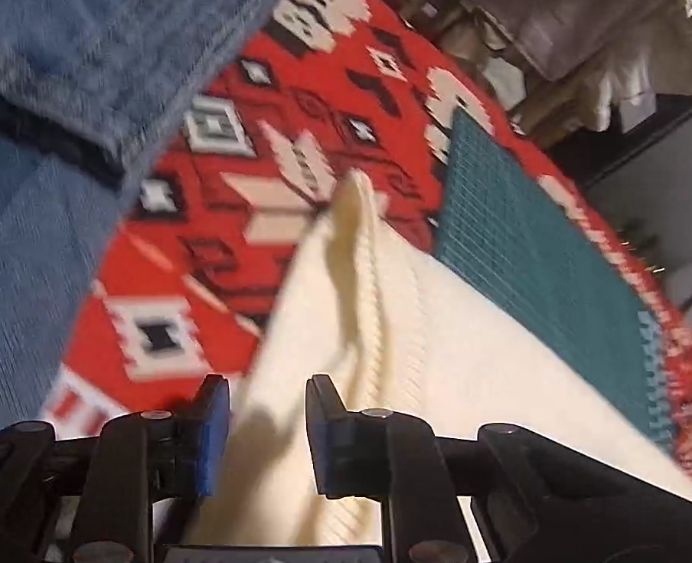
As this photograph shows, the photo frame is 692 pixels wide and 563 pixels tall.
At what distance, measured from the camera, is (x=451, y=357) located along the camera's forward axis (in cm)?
24.2

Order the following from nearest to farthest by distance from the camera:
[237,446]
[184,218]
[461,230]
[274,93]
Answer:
[237,446] → [184,218] → [274,93] → [461,230]

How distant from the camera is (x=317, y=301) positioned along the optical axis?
21.8 cm

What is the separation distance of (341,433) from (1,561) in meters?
0.067

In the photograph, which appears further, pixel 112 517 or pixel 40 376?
pixel 40 376

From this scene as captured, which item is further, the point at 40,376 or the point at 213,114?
the point at 213,114

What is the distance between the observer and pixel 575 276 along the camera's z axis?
1.299ft

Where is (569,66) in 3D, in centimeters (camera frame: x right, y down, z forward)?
(42.4, -38.7, 94.5)

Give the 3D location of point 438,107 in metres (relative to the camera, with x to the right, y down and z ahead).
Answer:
(0.065, -0.117, 0.374)

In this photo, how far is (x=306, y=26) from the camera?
317 mm

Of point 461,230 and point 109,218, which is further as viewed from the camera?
point 461,230

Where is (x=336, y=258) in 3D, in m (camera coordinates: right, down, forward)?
(-0.004, -0.009, 0.230)

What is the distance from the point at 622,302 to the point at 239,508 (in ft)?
1.279

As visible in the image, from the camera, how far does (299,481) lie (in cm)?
17.5

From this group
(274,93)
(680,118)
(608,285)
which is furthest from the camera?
(680,118)

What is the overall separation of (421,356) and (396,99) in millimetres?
184

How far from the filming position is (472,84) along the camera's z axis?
43.8 centimetres

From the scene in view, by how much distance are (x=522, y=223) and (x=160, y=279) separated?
26.7cm

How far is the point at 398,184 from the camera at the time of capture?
0.298 meters

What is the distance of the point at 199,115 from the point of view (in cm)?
22.8

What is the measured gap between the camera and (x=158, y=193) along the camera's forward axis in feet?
0.648

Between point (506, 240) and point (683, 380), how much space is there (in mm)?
288

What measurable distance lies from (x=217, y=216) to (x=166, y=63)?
0.062 metres
